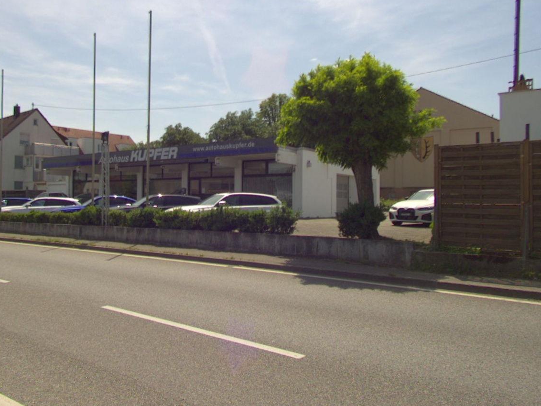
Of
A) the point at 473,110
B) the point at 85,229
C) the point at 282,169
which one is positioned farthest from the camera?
the point at 473,110

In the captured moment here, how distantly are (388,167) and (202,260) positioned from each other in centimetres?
475

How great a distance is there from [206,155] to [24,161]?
34706 millimetres

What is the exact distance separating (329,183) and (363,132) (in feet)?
58.2

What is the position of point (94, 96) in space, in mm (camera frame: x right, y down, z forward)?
(-6367, -3751, 16503)

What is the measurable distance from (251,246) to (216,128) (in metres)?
45.0

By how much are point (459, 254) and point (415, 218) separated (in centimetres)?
1089

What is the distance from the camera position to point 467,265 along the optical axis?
860 cm

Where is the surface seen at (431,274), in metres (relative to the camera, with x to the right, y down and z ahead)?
(2.68, 1.16, 8.63)

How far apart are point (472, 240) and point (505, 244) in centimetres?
47

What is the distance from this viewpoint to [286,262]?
992 cm

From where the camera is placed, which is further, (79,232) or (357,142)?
(79,232)

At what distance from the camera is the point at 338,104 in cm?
982

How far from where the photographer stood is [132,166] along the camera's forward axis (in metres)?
28.1

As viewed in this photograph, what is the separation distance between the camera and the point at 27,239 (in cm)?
1592

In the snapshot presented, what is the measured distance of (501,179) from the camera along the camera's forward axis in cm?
857

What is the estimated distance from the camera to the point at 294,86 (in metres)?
11.2

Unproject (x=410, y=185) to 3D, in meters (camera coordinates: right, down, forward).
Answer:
(15.11, -1.92, 55.46)

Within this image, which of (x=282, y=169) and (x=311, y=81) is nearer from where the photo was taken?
(x=311, y=81)

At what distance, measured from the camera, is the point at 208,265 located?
9.95 m

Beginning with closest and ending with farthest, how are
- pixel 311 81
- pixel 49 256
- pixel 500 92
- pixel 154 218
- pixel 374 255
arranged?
pixel 374 255
pixel 311 81
pixel 49 256
pixel 154 218
pixel 500 92

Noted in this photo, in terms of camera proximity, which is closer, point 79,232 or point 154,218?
point 154,218

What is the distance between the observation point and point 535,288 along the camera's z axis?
24.0 feet
